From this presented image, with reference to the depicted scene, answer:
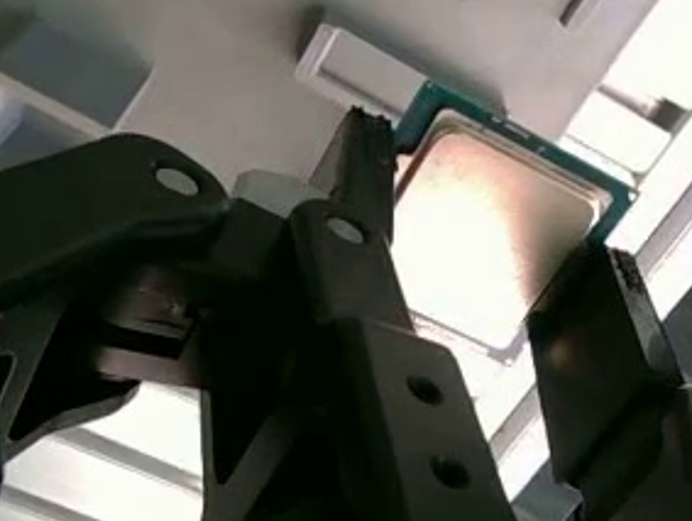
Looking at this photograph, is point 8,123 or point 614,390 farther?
point 8,123

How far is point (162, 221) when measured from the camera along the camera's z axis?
0.104m

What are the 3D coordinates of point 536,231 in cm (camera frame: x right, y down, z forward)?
(2.9, -0.4, 14.8)

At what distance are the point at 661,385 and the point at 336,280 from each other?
0.048 m

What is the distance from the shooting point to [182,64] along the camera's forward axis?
0.271 metres

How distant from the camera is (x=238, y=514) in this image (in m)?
0.100

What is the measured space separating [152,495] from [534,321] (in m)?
0.242

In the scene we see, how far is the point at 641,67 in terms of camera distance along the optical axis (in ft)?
0.883

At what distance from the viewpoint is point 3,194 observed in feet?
0.318

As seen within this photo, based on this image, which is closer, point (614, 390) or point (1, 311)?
point (1, 311)

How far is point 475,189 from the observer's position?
0.473ft

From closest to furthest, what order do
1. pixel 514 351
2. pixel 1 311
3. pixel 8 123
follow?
pixel 1 311 → pixel 514 351 → pixel 8 123

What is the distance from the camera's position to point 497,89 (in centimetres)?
26.7

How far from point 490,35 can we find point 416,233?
0.425 ft

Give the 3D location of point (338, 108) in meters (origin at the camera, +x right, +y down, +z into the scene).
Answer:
(-0.002, -0.042, 0.274)

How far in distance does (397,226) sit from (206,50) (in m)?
0.140

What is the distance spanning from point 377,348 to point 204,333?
0.028 m

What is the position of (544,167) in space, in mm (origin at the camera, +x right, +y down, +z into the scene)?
(30, -14, 144)

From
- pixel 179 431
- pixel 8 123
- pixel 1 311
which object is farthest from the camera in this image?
pixel 179 431

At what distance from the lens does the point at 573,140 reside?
0.282 meters

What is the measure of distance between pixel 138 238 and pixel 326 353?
24mm

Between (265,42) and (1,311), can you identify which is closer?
(1,311)

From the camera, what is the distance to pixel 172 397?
338 mm
